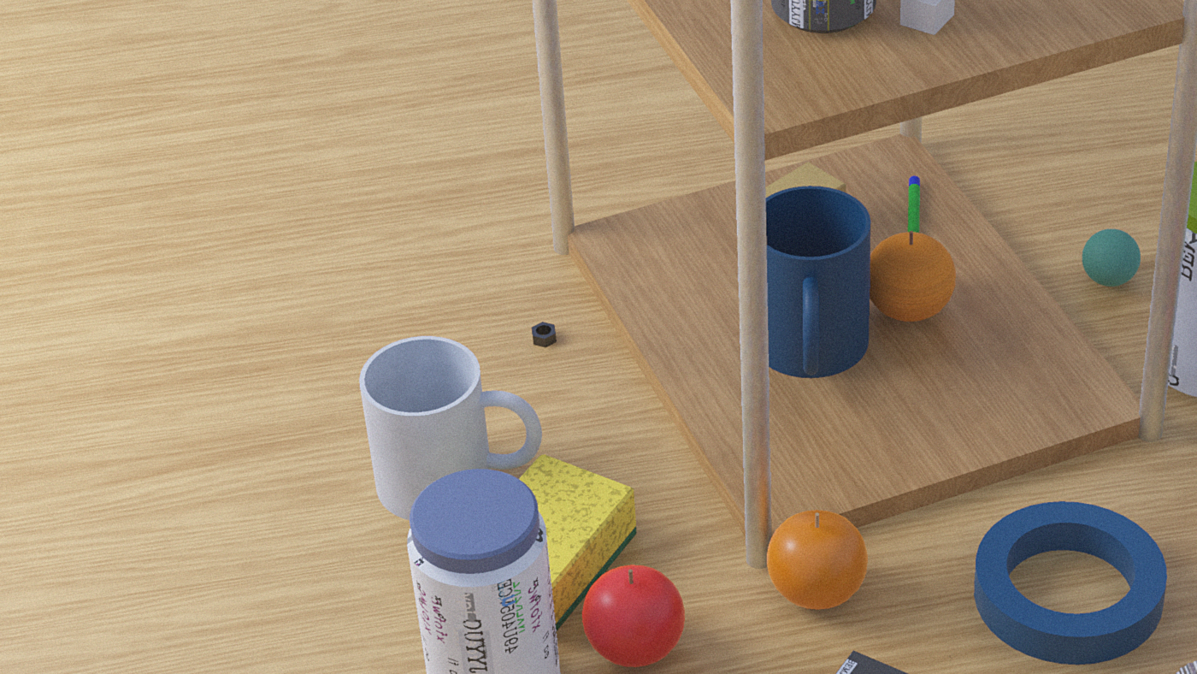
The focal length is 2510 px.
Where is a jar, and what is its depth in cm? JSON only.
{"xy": [482, 576], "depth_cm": 137.2}
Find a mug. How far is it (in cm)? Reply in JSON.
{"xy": [816, 287], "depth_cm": 159.2}
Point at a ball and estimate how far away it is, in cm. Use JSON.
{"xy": [1111, 257], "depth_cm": 170.9}
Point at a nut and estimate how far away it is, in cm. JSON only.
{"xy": [544, 330], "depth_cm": 172.9}
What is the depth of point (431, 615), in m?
1.403
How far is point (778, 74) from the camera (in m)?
1.392
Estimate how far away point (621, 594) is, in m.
1.463
